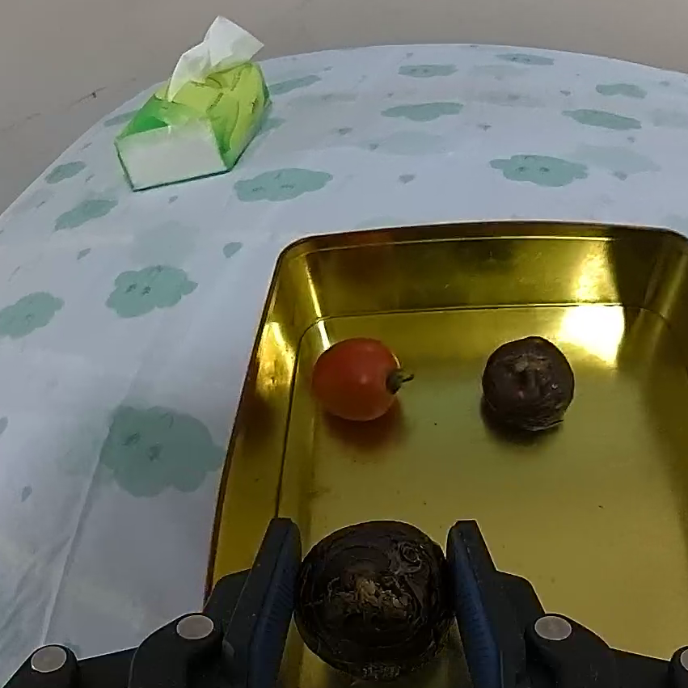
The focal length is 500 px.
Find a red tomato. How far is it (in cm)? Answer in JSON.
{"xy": [357, 379], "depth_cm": 17.8}
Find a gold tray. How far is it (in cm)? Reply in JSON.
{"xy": [667, 521], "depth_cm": 15.6}
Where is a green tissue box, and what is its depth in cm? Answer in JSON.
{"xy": [196, 135], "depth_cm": 31.5}
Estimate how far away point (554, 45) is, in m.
0.603
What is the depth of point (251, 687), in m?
0.066
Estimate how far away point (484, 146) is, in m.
0.319
